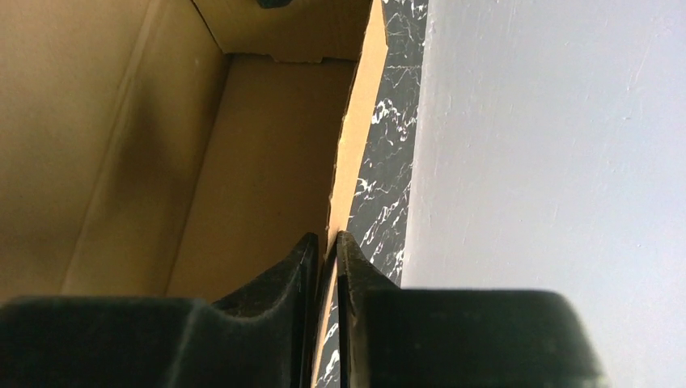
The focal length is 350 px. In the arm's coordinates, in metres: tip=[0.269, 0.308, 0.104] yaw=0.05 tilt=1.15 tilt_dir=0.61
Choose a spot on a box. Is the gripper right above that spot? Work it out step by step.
Box: pixel (179, 145)
Going straight down, the gripper lands at: (180, 203)
Error right in the image ≈ 0.006 m
Error up in the image ≈ 0.031 m
Image right, in the arm's axes = (cos(yaw), sin(yaw)) = (cos(0.05), sin(0.05)) = (0.999, 0.050)
Image up, in the arm's axes = (-sin(yaw), cos(yaw)) = (-0.050, 0.999)
Move = error right * image right + error up * image up = 0.006 * (0.999, 0.050) + 0.031 * (-0.050, 0.999) = (0.004, 0.031) m
Goal = tip + move = (0.269, 0.308) + (0.004, 0.031) = (0.273, 0.339) m
Length of the move = sqrt(0.004^2 + 0.031^2) = 0.031 m
Lined up (within 0.02 m)? 0.031 >= 0.02, so no
